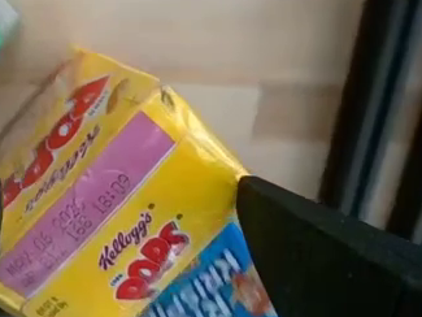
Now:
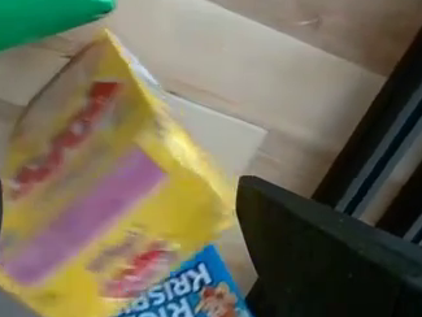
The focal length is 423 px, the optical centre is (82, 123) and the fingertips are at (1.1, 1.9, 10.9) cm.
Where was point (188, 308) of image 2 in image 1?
[224, 303]
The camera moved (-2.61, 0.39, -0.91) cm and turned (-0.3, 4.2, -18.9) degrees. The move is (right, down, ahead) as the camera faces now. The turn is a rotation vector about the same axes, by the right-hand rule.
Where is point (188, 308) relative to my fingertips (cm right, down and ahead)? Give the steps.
In image 1: (224, 303)
Lens distortion: small
Without the rotation = (224, 303) rotated by (0.3, -4.2, 18.9) degrees = (127, 328)
Parallax in x = 127 - 188 = -61 px
Pixels from centre = 127 - 82 = 45 px
Depth = (focal length * move right - pixels from centre * move ahead) / parallax = (423 * (-2.61) - 45 * (-0.91)) / (-61) = (-1104.03 - (-40.95)) / (-61) = -1063.08 / (-61) = 17.4 cm
Right of the camera = (x - centre x) * depth / focal length = (188 - 82) * 17.4 / 423 = 4.4 cm
Down from the camera = (y - centre y) * depth / focal length = (308 - 123) * 17.4 / 423 = 7.6 cm
From the fingertips = (right, down, depth) - fingertips = (4.4, 7.6, 17.4) - (1.1, 1.9, 10.9) = (3.3, 5.7, 6.5) cm
Between the fingers? no
